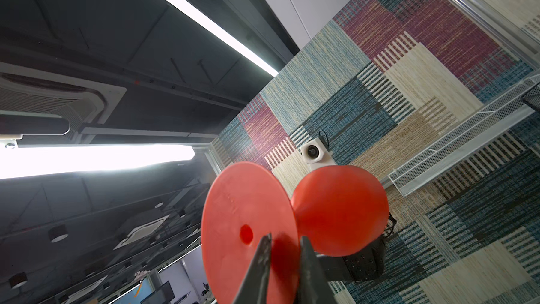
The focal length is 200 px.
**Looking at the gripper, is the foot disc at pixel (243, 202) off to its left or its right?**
left

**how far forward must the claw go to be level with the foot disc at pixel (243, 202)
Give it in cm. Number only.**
1.9

